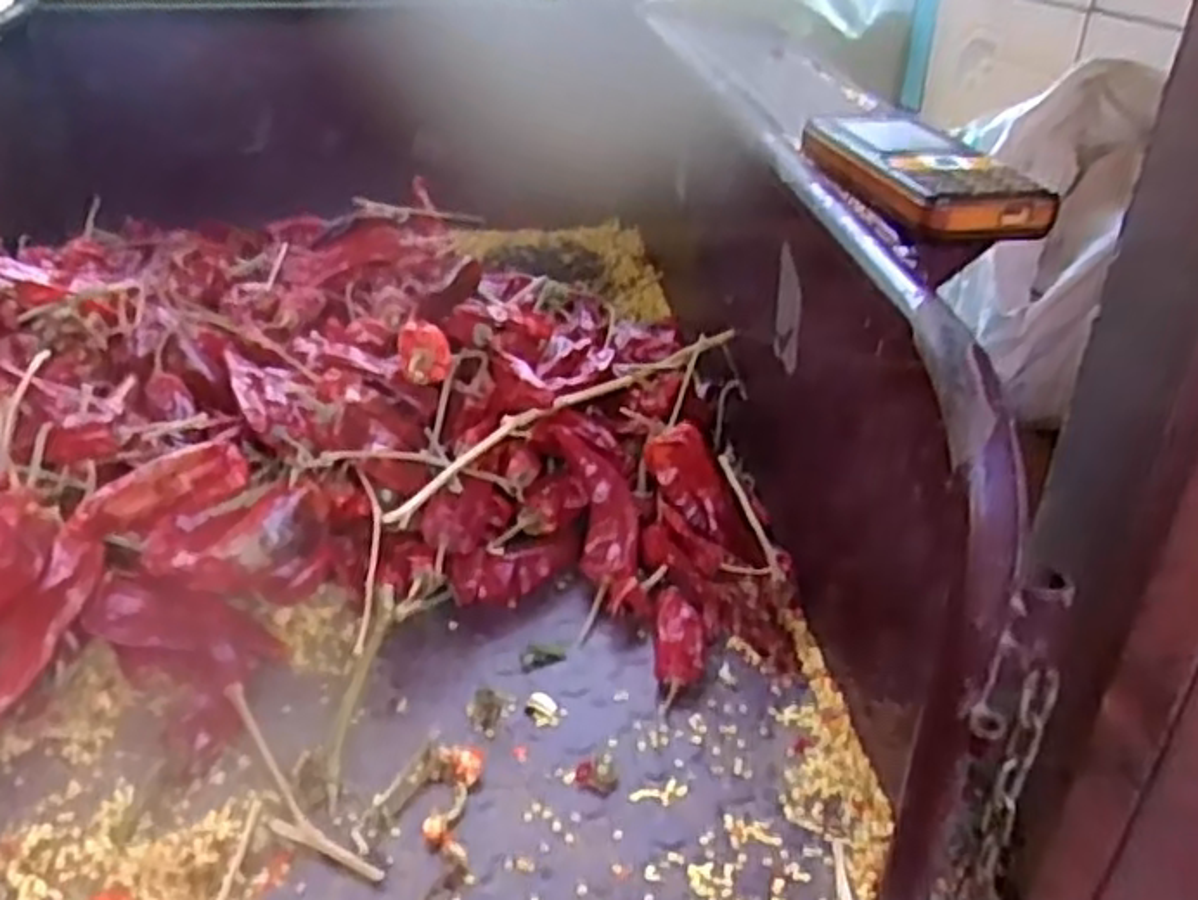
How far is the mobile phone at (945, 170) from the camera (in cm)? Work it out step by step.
Edges: (812, 118), (1041, 238)
Physical size parallel to the image plane: about 11.0 cm
Size in pixels = sqrt((1041 - 812)^2 + (238 - 118)^2) = 259 px
Focal length: about 1070 px
Distance from the camera = focal length * physical size / size in pixels = 1070 * 11.0 / 259 = 45.4 cm
